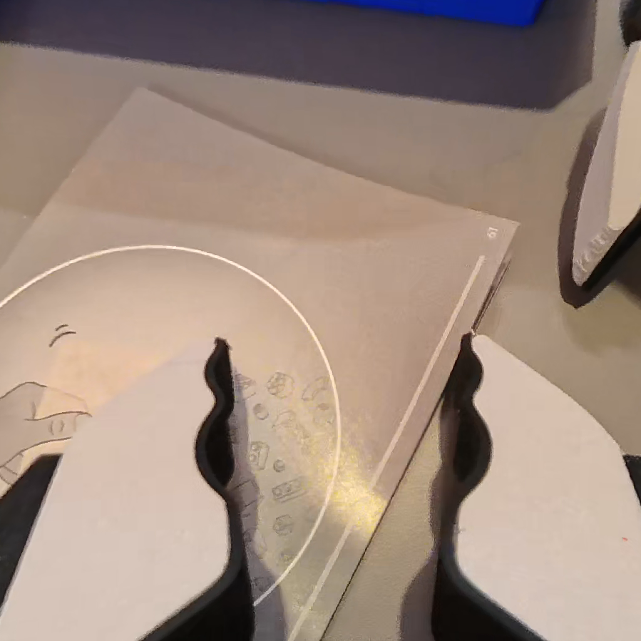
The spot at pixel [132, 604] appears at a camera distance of 6.5 centimeters.
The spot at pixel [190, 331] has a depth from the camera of 16.0 centimeters.
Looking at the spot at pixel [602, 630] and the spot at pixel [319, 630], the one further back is the spot at pixel [319, 630].
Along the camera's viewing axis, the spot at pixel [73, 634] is 6.2 centimeters out.
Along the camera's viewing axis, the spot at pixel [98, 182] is 18.2 centimeters out.
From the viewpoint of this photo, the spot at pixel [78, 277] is 16.9 centimeters away.
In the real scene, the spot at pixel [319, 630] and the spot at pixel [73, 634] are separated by 7.9 centimeters, point to point.
